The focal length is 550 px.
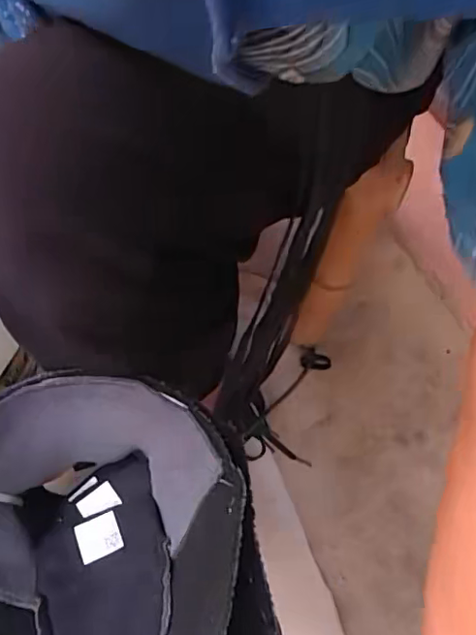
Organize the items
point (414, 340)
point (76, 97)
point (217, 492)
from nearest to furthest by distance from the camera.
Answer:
point (76, 97), point (217, 492), point (414, 340)

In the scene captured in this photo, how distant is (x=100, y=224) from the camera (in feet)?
0.722

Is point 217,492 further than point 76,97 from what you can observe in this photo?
Yes

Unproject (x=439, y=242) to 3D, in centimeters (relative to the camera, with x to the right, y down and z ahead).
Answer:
(26.1, -8.7, 78.7)

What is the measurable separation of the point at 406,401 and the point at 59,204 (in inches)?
23.03

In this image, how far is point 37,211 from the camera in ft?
0.717

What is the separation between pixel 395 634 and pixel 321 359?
0.326m

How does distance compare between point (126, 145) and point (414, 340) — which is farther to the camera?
point (414, 340)

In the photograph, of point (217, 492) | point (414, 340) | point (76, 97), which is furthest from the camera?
point (414, 340)

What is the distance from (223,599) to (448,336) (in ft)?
2.080

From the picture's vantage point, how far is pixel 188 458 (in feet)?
0.965

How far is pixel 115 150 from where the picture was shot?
8.56 inches

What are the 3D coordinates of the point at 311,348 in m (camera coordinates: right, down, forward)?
(0.090, 0.047, 0.711)

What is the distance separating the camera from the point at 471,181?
0.179 meters

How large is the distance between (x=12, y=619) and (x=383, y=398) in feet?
1.768

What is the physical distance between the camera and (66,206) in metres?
0.219

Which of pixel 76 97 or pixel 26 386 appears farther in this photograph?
pixel 26 386

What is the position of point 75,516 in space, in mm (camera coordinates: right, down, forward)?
(-107, 130, 329)

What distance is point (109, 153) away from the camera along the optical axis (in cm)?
21.8

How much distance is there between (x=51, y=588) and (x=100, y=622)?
4.2 centimetres

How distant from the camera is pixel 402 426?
2.245 feet

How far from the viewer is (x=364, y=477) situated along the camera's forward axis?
2.075 ft

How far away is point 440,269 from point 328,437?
28.6 centimetres
